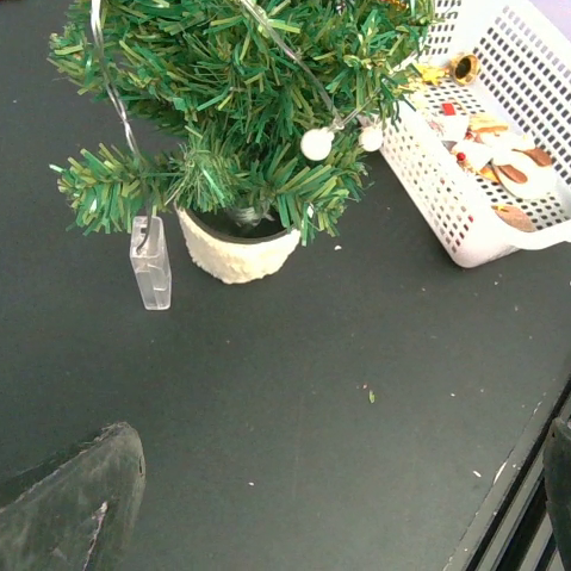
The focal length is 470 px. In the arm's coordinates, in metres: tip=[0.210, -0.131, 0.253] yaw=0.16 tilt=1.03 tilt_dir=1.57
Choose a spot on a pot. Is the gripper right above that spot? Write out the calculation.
Pot: pixel (235, 260)
Going straight down, the gripper lands at: (249, 537)
Offset right in the image ≈ -0.033 m
Offset up in the image ≈ 0.177 m
Image right, in the arm's axes = (cos(yaw), sin(yaw)) = (cos(0.16), sin(0.16)) = (0.987, 0.159)
Image up, in the arm's axes = (-sin(yaw), cos(yaw)) = (-0.159, 0.987)
Move = offset right × image right + offset up × image up = -0.033 × (0.987, 0.159) + 0.177 × (-0.159, 0.987) = (-0.061, 0.169) m
Goal = tip + move = (0.210, -0.131) + (-0.061, 0.169) = (0.149, 0.038) m
Distance to move = √((-0.061)² + 0.169²) = 0.180 m
Lined up (within 0.02 m)? 0.180 ≥ 0.02, so no
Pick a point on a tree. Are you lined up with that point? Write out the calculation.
Tree: pixel (194, 64)
Going straight down, the gripper lands at: (249, 537)
Offset right in the image ≈ -0.059 m
Offset up in the image ≈ 0.166 m
Image right, in the arm's axes = (cos(yaw), sin(yaw)) = (cos(0.16), sin(0.16)) = (0.987, 0.159)
Image up, in the arm's axes = (-sin(yaw), cos(yaw)) = (-0.159, 0.987)
Move = offset right × image right + offset up × image up = -0.059 × (0.987, 0.159) + 0.166 × (-0.159, 0.987) = (-0.085, 0.154) m
Goal = tip + move = (0.210, -0.131) + (-0.085, 0.154) = (0.125, 0.023) m
Distance to move = √((-0.085)² + 0.154²) = 0.176 m
Lined up (within 0.02 m)? 0.176 ≥ 0.02, so no
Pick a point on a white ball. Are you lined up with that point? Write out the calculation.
White ball: pixel (316, 141)
Going straight down, the gripper lands at: (249, 537)
Offset right in the image ≈ 0.000 m
Offset up in the image ≈ 0.161 m
Image right, in the arm's axes = (cos(yaw), sin(yaw)) = (cos(0.16), sin(0.16)) = (0.987, 0.159)
Image up, in the arm's axes = (-sin(yaw), cos(yaw)) = (-0.159, 0.987)
Move = offset right × image right + offset up × image up = 0.000 × (0.987, 0.159) + 0.161 × (-0.159, 0.987) = (-0.026, 0.159) m
Goal = tip + move = (0.210, -0.131) + (-0.026, 0.159) = (0.184, 0.028) m
Distance to move = √((-0.026)² + 0.159²) = 0.161 m
Lined up (within 0.02 m)? 0.161 ≥ 0.02, so no
